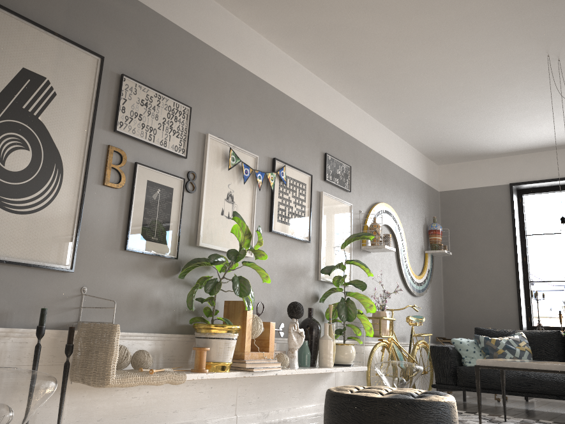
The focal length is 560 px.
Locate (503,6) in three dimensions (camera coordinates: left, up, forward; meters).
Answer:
(-1.61, 1.50, 4.04)

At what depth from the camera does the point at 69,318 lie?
2.95 meters

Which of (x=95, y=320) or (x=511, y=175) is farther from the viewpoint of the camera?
(x=511, y=175)

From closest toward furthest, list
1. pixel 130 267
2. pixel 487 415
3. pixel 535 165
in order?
pixel 130 267 → pixel 487 415 → pixel 535 165

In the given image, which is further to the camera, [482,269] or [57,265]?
[482,269]

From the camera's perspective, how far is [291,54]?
4.90 meters

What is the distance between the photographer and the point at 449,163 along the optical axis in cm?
782

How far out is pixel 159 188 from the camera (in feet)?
11.5

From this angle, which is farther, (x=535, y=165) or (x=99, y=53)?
(x=535, y=165)

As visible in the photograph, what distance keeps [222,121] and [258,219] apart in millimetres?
802

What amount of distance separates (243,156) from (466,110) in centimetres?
292

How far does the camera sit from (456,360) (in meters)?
5.77

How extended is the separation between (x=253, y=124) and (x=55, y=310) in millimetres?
2136

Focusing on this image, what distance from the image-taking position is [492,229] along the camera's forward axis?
7.34m

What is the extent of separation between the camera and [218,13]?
4.15 m

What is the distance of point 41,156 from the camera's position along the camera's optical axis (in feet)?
9.34

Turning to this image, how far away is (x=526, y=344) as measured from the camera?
5.75 metres

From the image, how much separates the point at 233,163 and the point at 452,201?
4520 mm

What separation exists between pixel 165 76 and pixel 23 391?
2135 millimetres

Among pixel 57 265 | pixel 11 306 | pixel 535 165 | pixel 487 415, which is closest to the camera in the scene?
pixel 11 306

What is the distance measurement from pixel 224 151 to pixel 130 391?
1.71 meters

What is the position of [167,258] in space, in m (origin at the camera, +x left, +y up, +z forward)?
(0.72, -0.29, 3.55)

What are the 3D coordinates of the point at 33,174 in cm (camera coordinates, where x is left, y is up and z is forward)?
(124, 19, 281)
